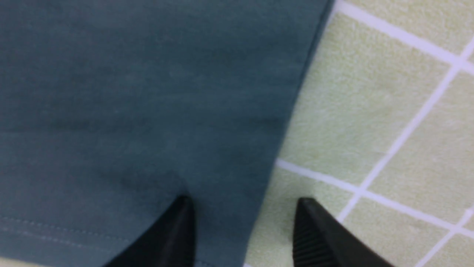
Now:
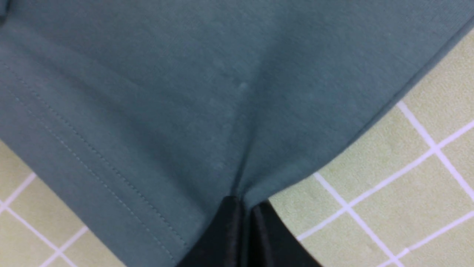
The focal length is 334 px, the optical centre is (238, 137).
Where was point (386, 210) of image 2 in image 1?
[418, 175]
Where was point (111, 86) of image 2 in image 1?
out of view
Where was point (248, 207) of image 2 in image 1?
on the gripper
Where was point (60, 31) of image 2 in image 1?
out of view
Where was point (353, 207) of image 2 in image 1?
[369, 189]
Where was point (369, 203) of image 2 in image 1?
[389, 175]
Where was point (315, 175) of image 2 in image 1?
[296, 169]
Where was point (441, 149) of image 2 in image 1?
[468, 60]
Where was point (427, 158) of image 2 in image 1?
[451, 82]
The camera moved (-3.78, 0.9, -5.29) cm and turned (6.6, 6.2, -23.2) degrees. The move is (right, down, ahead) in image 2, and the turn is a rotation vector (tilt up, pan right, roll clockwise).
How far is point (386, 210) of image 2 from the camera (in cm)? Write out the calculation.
Match in image 1: (418, 175)
Lens distortion: small
Corrected for the turn = (418, 175) rotated by (-6.6, -6.2, 23.2) degrees = (343, 271)
Parallax in y = 271 − 210 = 61 px
Pixels from centre = 271 − 137 = 134 px
Depth = (focal length × move down − pixels from centre × move ahead) ÷ parallax = (334 × 0.9 − 134 × (-5.29)) ÷ 61 = (300.6 − (-708.86)) ÷ 61 = 1009.46 ÷ 61 = 16.5 cm
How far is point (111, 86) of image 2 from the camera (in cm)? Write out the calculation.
Match in image 1: out of view, so can't triangulate
Estimated depth ≈ 15.8 cm
